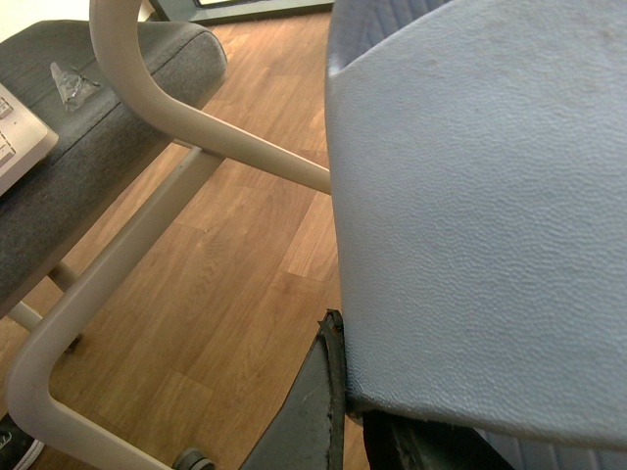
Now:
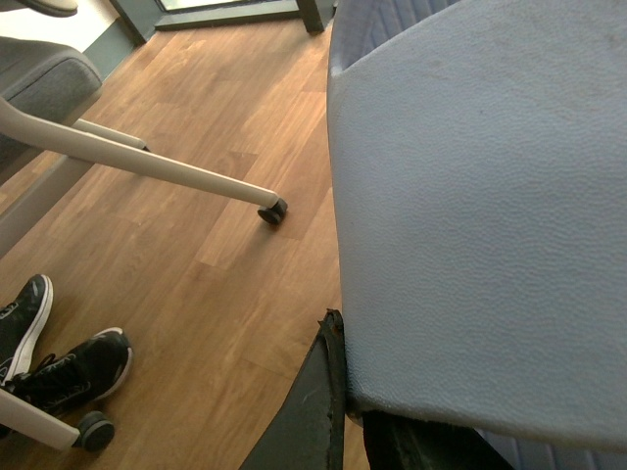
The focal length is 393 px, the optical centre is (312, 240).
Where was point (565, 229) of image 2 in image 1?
moved
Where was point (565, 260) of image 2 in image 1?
moved
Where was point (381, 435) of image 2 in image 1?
on the gripper
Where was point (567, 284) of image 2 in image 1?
moved
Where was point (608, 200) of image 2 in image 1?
moved
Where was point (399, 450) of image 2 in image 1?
on the gripper
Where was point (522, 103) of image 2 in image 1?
moved
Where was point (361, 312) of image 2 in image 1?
on the gripper
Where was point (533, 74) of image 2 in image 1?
moved
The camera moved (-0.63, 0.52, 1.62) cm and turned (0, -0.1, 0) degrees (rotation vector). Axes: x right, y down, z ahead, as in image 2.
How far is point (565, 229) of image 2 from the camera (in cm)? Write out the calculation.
In image 1: it moved, so can't triangulate
Depth by eye ≈ 5.5 cm
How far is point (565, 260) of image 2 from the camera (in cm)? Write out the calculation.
In image 1: it moved, so can't triangulate
Depth by eye ≈ 5.4 cm
